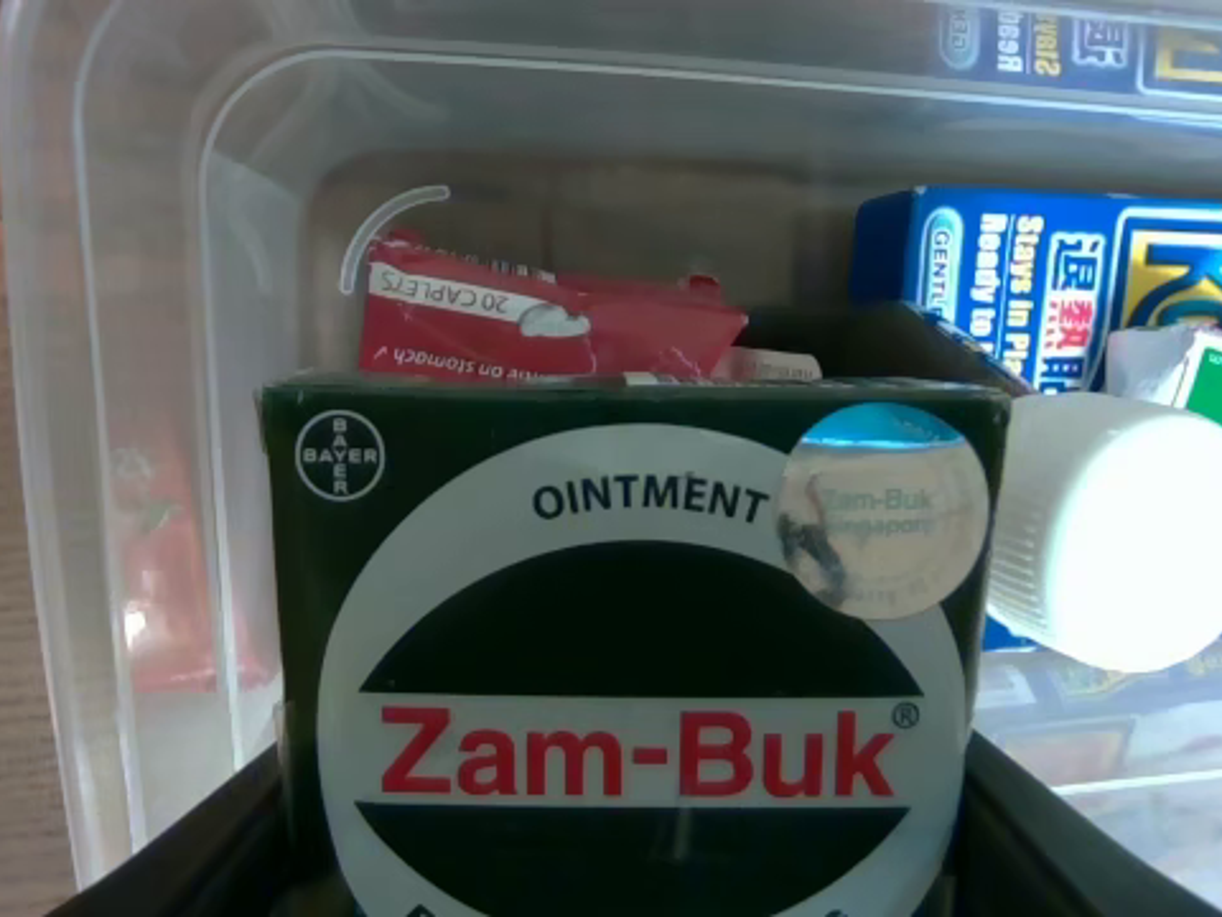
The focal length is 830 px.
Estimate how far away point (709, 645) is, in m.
0.070
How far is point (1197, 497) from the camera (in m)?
0.087
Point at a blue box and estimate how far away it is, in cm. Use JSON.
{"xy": [1162, 268], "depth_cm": 16.9}
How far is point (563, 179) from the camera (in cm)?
17.8
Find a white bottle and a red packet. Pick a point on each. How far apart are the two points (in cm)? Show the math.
White bottle: pixel (1121, 533), depth ≈ 8.7 cm
Red packet: pixel (546, 312), depth ≈ 14.4 cm
Difference in the image plane ≈ 7.3 cm
Depth difference = 14.4 - 8.7 = 5.7 cm
Straight-line distance = sqrt(difference in the image plane^2 + depth difference^2) = sqrt(7.3^2 + 5.7^2) = 9.3 cm
